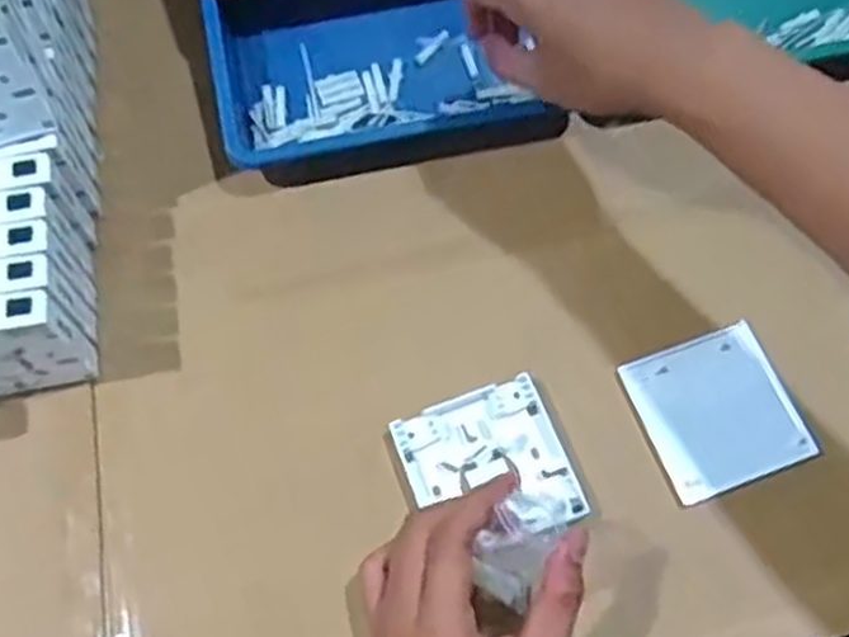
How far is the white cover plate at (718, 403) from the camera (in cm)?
53.8
